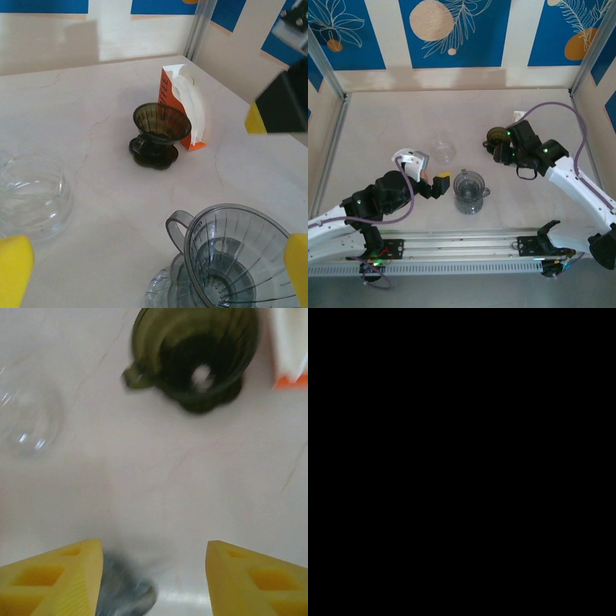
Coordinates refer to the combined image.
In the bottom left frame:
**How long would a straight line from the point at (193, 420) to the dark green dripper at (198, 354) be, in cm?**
Approximately 7.0 centimetres

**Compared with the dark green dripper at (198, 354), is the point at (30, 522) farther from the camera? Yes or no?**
Yes

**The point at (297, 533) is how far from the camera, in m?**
Approximately 0.248 metres

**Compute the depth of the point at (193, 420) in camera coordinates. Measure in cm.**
Approximately 28.3 centimetres

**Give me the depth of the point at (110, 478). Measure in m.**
Approximately 0.308 metres

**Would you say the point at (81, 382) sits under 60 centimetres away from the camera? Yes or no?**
Yes

